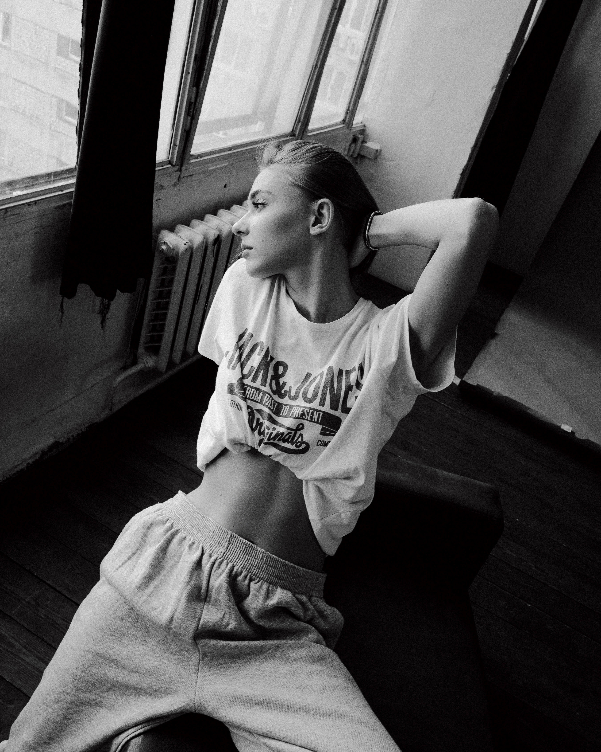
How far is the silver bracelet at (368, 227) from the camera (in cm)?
106.0
